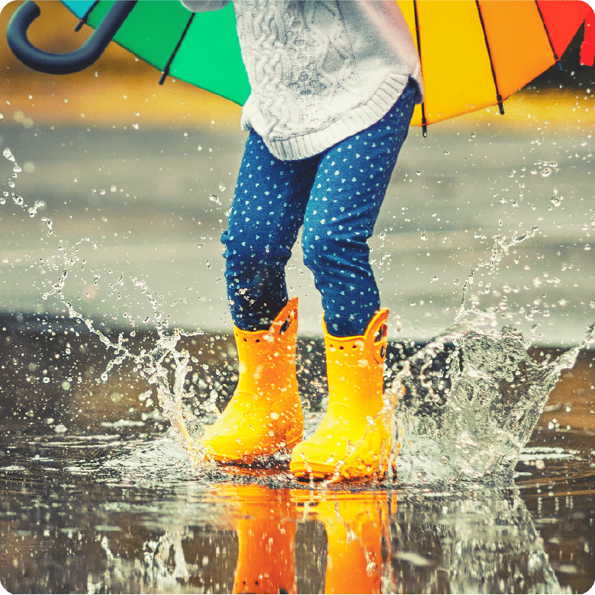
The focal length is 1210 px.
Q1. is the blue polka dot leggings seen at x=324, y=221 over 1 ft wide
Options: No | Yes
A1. No

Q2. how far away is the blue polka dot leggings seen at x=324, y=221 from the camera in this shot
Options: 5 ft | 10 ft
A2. 5 ft

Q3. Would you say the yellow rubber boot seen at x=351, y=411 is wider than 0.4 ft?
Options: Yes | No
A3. No

